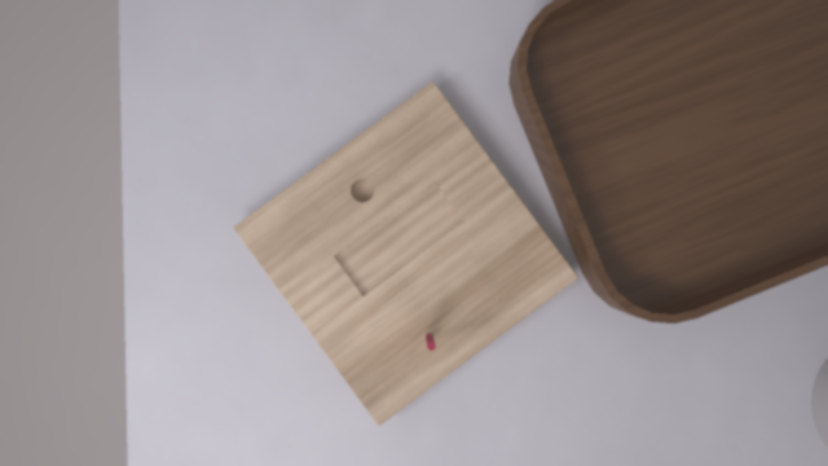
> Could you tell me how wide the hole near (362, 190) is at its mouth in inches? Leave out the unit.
0.5
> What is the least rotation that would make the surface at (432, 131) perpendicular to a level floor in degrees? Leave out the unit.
90
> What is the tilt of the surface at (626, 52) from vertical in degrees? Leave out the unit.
90
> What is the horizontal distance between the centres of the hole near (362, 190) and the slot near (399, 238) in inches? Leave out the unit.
1.3
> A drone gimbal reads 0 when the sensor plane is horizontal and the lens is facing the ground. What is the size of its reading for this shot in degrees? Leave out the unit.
1
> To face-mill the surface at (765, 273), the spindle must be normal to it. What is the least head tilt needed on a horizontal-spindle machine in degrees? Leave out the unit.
3
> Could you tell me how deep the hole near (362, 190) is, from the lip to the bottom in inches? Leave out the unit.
0.3
